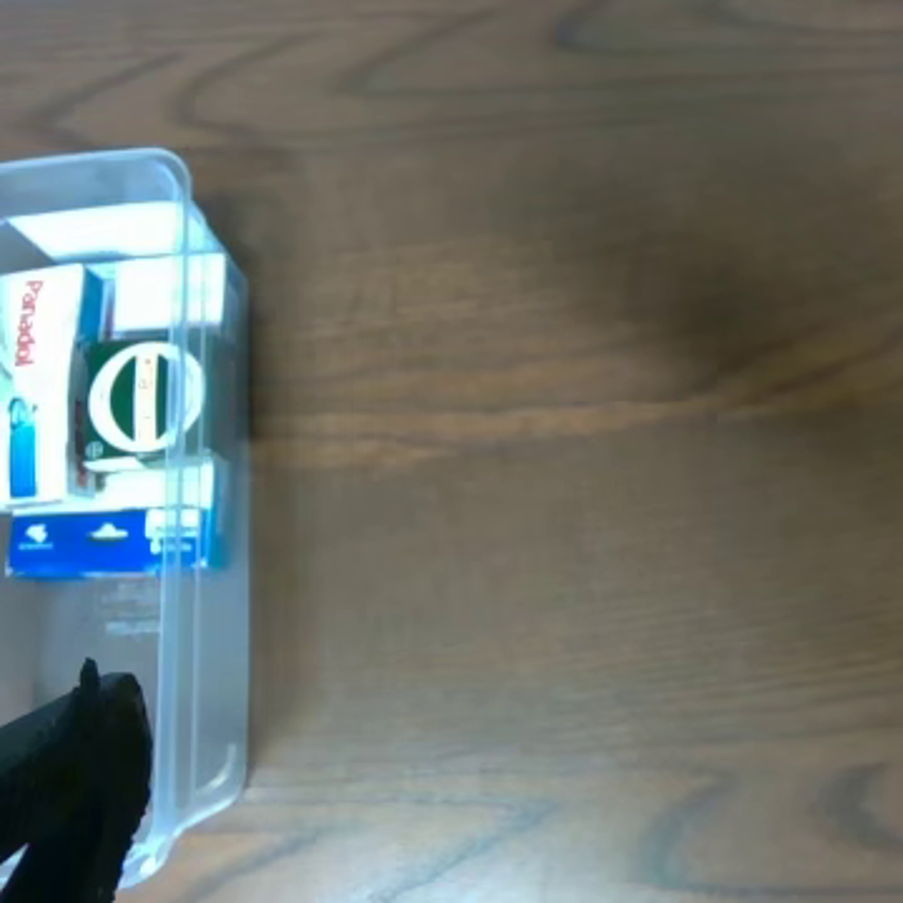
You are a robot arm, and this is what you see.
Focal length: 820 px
- approach-axis distance from the jaw tips to the box at (31, 472): 10.6 in.
- the box at (31, 472) side relative to gripper (left/right): Left.
